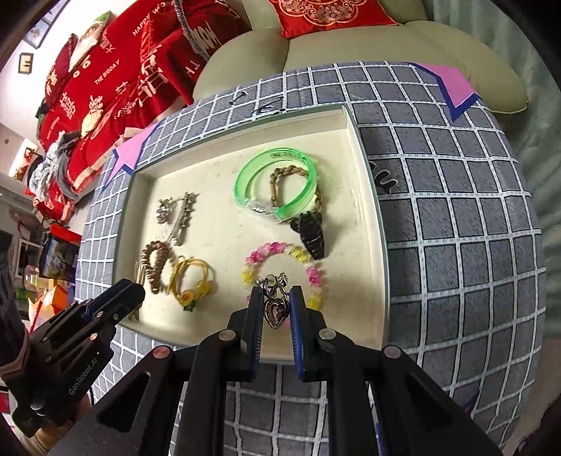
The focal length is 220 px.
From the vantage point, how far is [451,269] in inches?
5.21

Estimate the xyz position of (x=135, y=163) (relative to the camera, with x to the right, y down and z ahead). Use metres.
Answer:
(-0.255, -0.140, 0.319)

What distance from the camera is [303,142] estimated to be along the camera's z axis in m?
0.20

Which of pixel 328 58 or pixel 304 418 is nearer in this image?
pixel 304 418

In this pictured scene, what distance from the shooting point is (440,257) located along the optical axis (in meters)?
0.14

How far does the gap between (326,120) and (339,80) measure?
0.10m

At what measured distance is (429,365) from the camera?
11.7 centimetres

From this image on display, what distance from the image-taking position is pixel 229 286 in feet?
0.62

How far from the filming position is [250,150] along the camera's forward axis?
0.735 ft

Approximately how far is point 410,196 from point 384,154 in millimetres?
48

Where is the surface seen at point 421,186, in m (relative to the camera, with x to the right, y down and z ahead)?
(0.131, -0.048, 0.157)

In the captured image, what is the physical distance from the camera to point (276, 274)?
0.581 ft

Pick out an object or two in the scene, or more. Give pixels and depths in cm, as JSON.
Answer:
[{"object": "heart pendant", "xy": [276, 312], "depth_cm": 11.7}]

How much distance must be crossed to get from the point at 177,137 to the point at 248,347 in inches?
12.94

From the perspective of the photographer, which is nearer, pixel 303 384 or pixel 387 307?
pixel 387 307

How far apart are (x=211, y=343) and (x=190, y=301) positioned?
5.30 inches

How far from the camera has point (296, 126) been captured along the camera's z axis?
0.20 metres

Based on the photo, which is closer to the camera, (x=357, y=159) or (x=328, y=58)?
(x=357, y=159)
